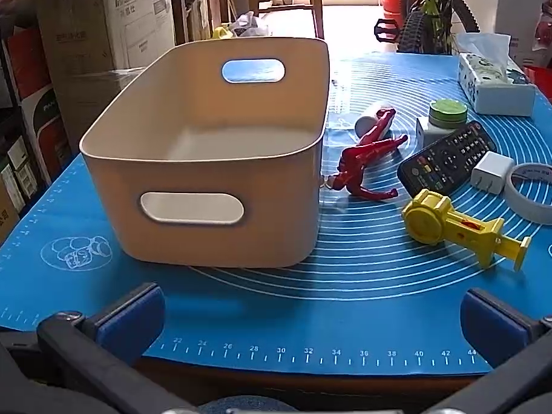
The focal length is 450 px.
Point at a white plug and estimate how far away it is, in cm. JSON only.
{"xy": [489, 171], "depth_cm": 44.6}
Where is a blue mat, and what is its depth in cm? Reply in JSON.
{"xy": [376, 289], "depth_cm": 34.9}
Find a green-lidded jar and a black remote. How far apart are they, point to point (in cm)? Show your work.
Green-lidded jar: at (448, 114), depth ≈ 50.9 cm
Black remote: at (448, 156), depth ≈ 46.2 cm
Offset across the image ≈ 5.5 cm
Depth offset = 50.9 - 46.2 = 4.7 cm
Total distance = √(offset across the image² + depth offset²) = √(5.5² + 4.7²) = 7.2 cm
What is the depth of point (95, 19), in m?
1.010
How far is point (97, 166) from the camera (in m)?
0.309
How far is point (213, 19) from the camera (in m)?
1.961
